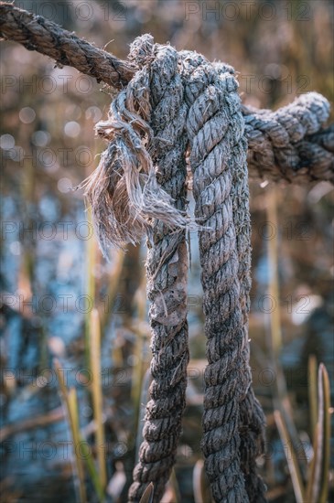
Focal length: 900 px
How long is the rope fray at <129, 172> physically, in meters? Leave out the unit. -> 0.141
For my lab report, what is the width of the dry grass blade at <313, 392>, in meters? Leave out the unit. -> 0.008
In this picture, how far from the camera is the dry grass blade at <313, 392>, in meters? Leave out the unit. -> 0.901
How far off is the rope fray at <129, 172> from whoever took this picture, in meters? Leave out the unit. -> 0.635
